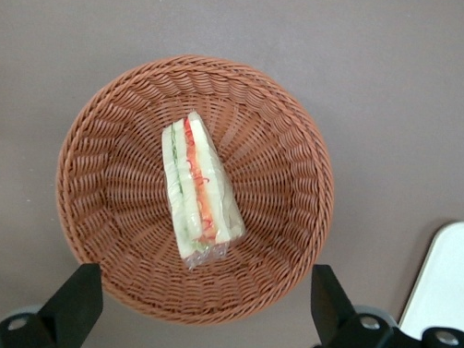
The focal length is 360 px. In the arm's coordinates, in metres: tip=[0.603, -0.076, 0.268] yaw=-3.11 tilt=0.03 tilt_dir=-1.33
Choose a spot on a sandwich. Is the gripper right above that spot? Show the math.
Sandwich: pixel (197, 190)
Spot straight below the gripper: (223, 186)
Error right in the image ≈ -0.023 m
Error up in the image ≈ -0.002 m
Image right, in the arm's axes = (cos(yaw), sin(yaw)) = (cos(-3.11), sin(-3.11)) = (-1.000, -0.032)
Image up, in the arm's axes = (-sin(yaw), cos(yaw)) = (0.032, -1.000)
Move = error right × image right + error up × image up = -0.023 × (-1.000, -0.032) + (-0.002) × (0.032, -1.000) = (0.023, 0.003) m
Target = tip + move = (0.603, -0.076) + (0.023, 0.003) = (0.626, -0.073) m
Distance to move = √(0.023² + 0.003²) = 0.023 m
Lined up (within 0.02 m)? 0.023 ≥ 0.02, so no
